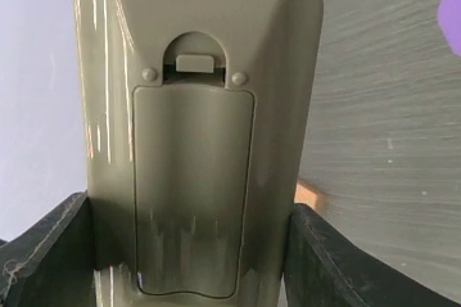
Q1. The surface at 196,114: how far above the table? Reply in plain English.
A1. The surface at 196,114 is 34.4cm above the table.

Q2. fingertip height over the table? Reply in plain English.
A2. The fingertips are 33.2cm off the table.

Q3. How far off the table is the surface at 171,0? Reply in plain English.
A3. The surface at 171,0 is 35.3cm above the table.

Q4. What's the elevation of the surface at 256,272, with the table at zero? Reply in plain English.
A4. The surface at 256,272 is 32.1cm above the table.

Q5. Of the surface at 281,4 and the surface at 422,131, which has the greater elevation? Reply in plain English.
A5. The one that's higher is the surface at 281,4.

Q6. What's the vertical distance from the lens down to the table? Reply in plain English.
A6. The lens's height over the table is 38.8cm.

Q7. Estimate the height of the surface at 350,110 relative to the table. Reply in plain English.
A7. Relative to the table, the height of the surface at 350,110 is 0.0cm.

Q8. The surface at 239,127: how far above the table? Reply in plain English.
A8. Measured up from the table, the surface at 239,127 is at 33.5cm.

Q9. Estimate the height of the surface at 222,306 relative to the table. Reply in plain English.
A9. Relative to the table, the height of the surface at 222,306 is 32.6cm.

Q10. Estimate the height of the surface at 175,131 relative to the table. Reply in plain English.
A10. Relative to the table, the height of the surface at 175,131 is 34.7cm.

